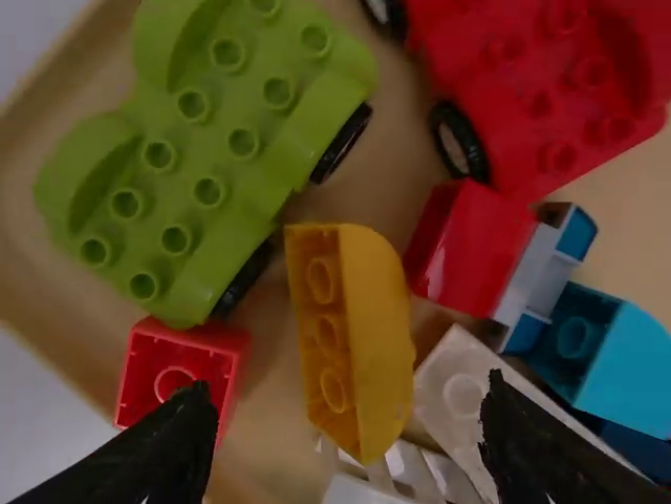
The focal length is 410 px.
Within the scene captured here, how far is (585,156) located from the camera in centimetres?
10.8

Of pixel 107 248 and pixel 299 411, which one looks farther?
pixel 299 411

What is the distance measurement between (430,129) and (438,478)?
0.383 feet

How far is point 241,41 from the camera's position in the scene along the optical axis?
4.26 inches

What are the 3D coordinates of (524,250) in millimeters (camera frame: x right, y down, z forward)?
(51, -2, 116)

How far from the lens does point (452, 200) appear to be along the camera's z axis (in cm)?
10.9

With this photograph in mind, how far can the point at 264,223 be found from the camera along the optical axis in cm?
11.7

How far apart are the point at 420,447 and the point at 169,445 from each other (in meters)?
0.103

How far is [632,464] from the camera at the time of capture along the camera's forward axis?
4.44 inches

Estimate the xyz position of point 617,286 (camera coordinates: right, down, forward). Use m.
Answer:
(0.094, 0.010, 0.141)

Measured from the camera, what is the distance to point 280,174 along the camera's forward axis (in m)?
0.115

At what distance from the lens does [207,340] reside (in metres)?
0.120

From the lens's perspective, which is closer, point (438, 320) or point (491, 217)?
point (491, 217)

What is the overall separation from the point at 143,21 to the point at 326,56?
0.152 feet

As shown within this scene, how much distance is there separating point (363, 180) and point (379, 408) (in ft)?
0.231

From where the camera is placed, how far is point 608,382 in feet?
0.362
